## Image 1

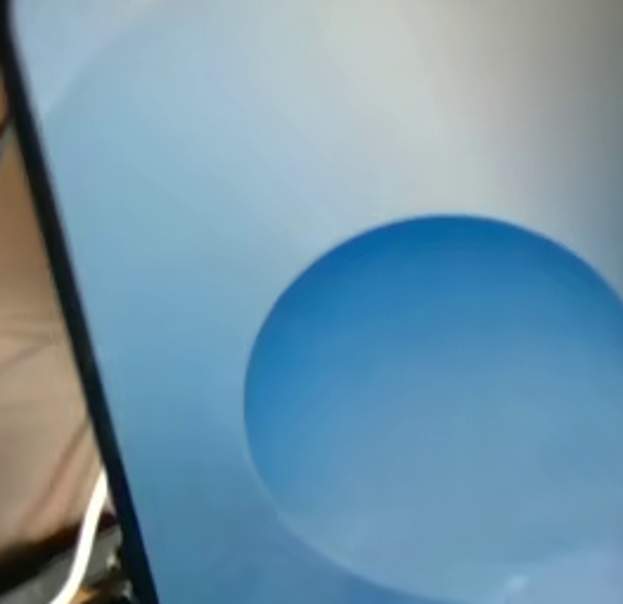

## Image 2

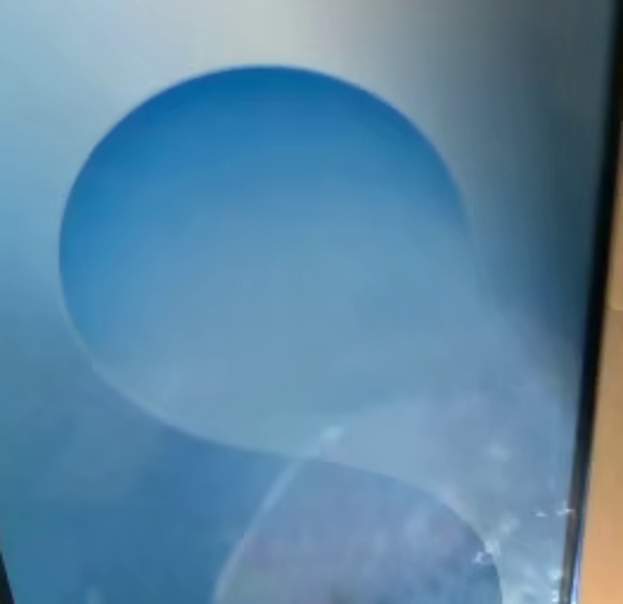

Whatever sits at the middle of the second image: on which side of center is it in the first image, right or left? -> right
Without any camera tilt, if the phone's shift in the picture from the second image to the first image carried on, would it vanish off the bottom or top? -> bottom
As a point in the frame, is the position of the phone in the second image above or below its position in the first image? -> above
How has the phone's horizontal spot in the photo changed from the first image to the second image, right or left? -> left
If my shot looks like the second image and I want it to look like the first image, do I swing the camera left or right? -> left
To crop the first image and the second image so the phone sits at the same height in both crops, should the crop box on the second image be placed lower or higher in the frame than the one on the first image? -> higher
